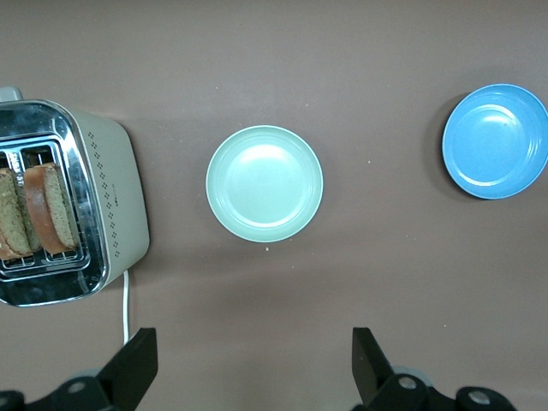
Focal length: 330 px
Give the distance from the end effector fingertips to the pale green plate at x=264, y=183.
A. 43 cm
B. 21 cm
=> A
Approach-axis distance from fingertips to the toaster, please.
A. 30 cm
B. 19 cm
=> A
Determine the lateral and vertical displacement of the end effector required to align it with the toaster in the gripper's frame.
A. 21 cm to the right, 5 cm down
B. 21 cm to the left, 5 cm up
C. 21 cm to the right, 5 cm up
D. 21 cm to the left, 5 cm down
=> B
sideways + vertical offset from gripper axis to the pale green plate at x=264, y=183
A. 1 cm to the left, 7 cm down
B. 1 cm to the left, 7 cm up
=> B
